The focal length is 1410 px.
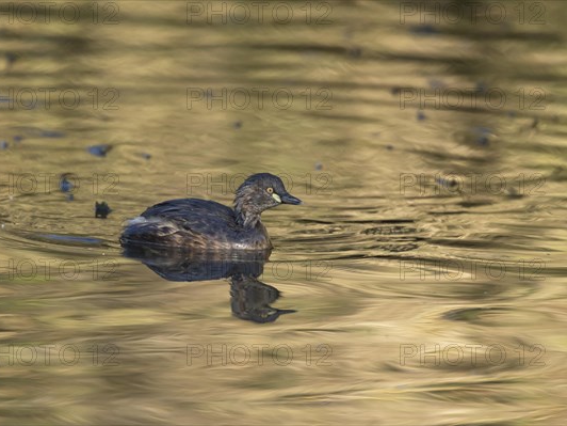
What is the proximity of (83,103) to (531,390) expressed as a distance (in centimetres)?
957

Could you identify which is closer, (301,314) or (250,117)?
(301,314)

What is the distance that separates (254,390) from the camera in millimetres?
9392

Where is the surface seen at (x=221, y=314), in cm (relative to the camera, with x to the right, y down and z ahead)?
(-48, 78, 1088)

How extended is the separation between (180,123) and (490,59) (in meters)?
6.27

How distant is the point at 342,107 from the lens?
60.1ft

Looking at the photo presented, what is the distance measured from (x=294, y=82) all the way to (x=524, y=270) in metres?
7.61

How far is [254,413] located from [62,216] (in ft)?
16.7

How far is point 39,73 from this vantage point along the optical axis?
19127 mm

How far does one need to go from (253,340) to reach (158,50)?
11.0 meters

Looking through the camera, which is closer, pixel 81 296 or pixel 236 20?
pixel 81 296

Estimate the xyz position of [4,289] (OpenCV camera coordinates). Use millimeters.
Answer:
(-2234, 615, 11324)

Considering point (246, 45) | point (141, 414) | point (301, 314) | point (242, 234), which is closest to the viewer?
point (141, 414)

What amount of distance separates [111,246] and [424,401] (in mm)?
4280

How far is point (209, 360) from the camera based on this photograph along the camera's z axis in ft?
32.4

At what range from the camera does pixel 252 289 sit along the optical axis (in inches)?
460

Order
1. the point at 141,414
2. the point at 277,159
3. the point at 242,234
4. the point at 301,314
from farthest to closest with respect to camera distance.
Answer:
the point at 277,159 > the point at 242,234 > the point at 301,314 > the point at 141,414

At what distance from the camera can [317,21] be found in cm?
2347

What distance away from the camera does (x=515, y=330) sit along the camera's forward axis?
10795 mm

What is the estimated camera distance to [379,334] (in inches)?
416

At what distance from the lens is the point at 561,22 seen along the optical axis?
23.8 metres

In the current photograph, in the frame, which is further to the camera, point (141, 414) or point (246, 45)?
point (246, 45)

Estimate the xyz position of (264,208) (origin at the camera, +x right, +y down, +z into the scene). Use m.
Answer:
(-0.17, -0.04, 13.18)
